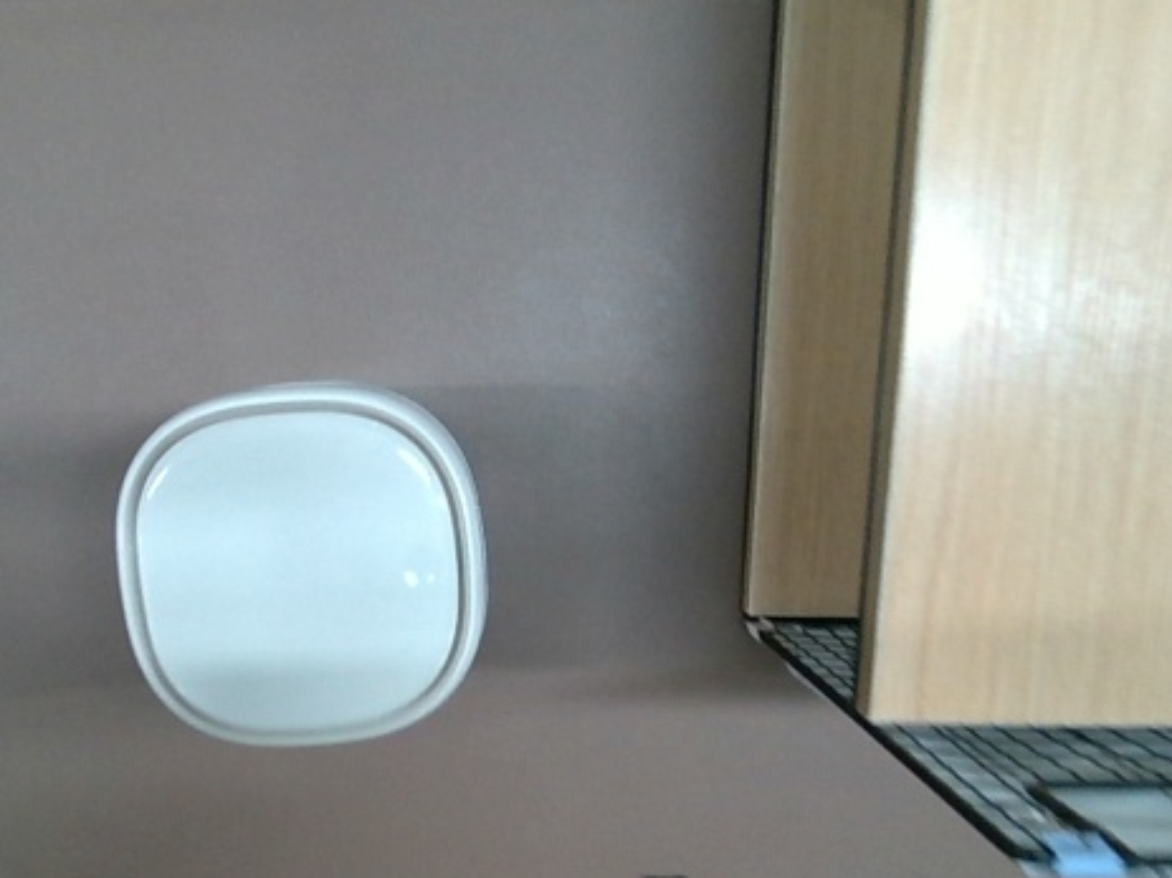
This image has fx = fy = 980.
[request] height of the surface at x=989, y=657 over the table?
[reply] 163mm.
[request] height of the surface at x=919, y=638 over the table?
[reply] 162mm.
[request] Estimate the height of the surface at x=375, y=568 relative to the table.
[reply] 136mm.
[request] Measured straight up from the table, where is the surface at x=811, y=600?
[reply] 18mm.
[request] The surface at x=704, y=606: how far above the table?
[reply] 0mm.
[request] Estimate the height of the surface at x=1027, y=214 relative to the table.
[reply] 164mm.
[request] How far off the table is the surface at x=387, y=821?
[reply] 0mm.
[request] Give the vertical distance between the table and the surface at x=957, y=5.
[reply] 165mm.
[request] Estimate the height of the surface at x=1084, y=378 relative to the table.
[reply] 164mm.
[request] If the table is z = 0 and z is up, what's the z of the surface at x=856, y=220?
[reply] 20mm.
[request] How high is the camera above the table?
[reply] 481mm.
